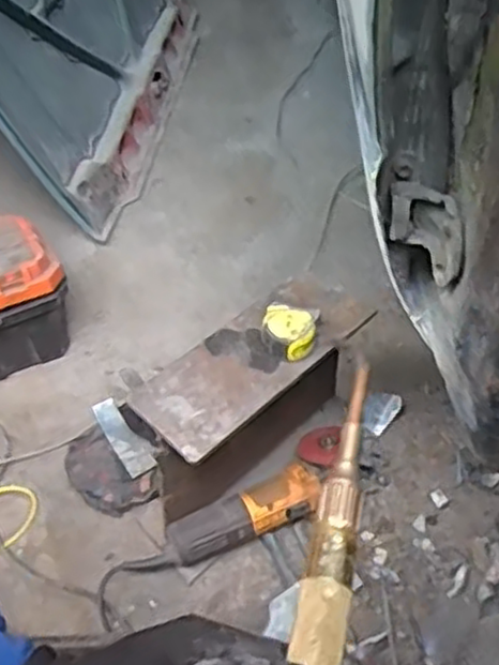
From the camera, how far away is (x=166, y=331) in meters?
1.395

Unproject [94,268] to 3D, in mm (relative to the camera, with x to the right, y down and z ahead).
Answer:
(-311, -133, 1498)

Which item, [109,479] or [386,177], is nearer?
[386,177]

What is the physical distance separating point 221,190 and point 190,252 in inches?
9.44

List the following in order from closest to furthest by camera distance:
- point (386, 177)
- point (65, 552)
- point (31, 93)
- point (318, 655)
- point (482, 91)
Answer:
point (318, 655)
point (482, 91)
point (386, 177)
point (65, 552)
point (31, 93)

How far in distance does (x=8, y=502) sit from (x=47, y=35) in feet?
3.397

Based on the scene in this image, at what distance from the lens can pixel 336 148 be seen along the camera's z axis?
1710mm

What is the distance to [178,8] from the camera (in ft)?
7.747

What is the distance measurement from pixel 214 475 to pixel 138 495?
0.424ft

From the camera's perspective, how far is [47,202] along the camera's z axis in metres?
1.587

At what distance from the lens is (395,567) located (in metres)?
1.028

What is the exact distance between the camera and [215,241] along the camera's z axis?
156.5 centimetres

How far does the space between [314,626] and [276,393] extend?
1.668 feet

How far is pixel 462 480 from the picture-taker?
112.3cm

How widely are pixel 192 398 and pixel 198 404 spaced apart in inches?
0.42

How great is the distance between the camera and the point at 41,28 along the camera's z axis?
1.578 meters

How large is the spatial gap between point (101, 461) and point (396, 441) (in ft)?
1.475

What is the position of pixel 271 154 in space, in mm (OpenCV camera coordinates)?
(53, -436, 1794)

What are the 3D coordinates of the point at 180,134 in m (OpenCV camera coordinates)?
(-0.176, -0.509, 1.873)

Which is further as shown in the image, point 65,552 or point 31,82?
point 31,82

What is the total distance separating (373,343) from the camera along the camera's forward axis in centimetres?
133.0

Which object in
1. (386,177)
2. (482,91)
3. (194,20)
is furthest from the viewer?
(194,20)

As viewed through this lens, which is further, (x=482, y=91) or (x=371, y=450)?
(x=371, y=450)
